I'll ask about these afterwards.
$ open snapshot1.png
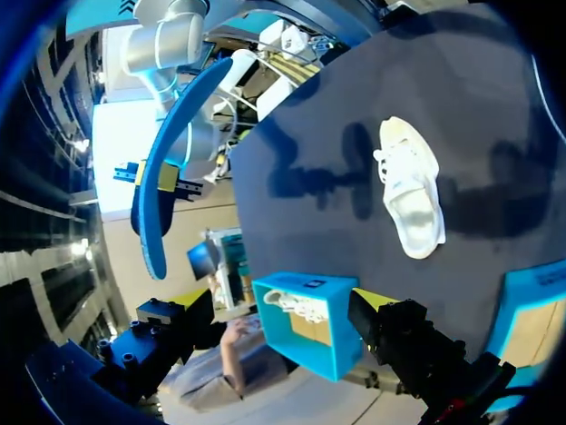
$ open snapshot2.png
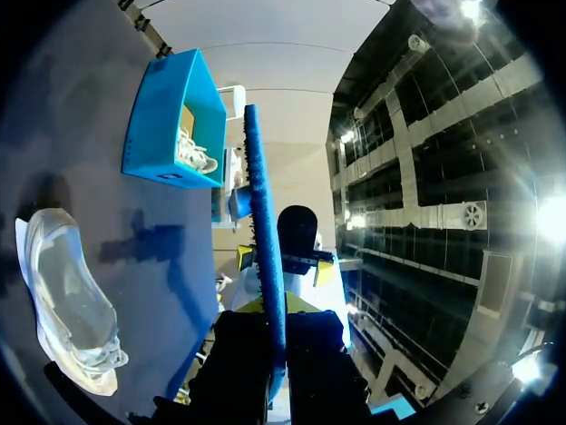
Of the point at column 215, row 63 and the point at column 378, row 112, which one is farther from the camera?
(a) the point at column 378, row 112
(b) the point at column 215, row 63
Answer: a
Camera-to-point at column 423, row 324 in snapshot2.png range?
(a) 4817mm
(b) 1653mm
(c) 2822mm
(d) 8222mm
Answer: c
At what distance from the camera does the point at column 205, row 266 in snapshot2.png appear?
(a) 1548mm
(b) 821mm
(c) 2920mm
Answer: b
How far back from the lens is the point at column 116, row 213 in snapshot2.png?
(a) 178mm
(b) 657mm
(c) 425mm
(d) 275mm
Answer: d
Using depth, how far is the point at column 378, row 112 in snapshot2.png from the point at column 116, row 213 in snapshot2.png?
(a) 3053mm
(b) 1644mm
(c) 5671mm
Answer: c
